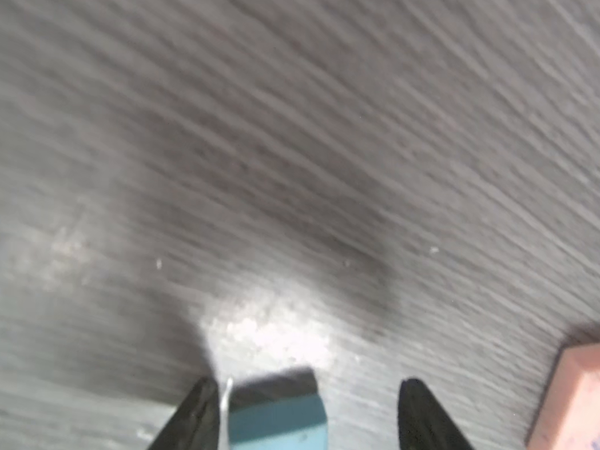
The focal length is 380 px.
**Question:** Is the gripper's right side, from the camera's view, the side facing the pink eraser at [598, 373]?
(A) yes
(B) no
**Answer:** (A)

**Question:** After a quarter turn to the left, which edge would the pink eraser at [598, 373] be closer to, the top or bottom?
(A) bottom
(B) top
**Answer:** (B)

